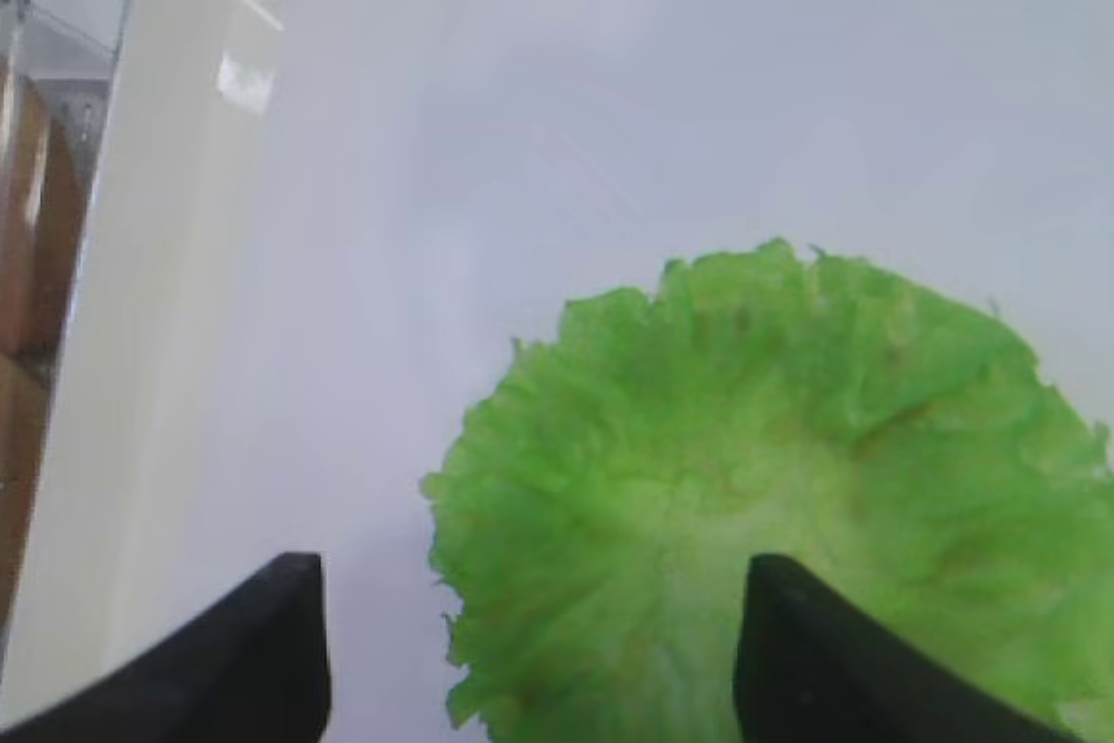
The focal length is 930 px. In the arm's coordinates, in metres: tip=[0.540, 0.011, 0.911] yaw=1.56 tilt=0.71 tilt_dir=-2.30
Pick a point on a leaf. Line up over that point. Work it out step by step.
Leaf: pixel (742, 461)
Where the gripper would land: (686, 590)
Gap right in the picture ≈ 0.011 m
Gap up in the picture ≈ 0.022 m
Picture right, in the arm's axes = (cos(yaw), sin(yaw)) = (cos(1.56), sin(1.56)) = (0.011, 1.000)
Picture up, in the arm's axes = (-sin(yaw), cos(yaw)) = (-1.000, 0.011)
Move = gap right * picture right + gap up * picture up = 0.011 * (0.011, 1.000) + 0.022 * (-1.000, 0.011) = (-0.022, 0.011) m
Goal = tip + move = (0.540, 0.011) + (-0.022, 0.011) = (0.518, 0.022) m
Distance to move = sqrt((-0.022)^2 + 0.011^2) = 0.025 m
Lined up already (within 0.02 m)? 0.025 >= 0.02, so no
